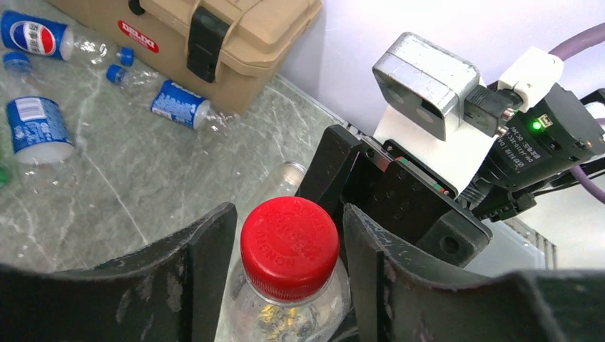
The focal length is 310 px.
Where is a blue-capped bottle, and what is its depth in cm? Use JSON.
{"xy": [49, 165], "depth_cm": 43.3}
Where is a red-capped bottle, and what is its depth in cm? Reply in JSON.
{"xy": [288, 295], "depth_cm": 9.9}
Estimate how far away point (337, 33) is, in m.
0.62
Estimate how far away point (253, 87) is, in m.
0.49
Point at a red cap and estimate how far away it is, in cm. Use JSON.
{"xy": [290, 244], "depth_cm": 9.9}
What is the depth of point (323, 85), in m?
0.73
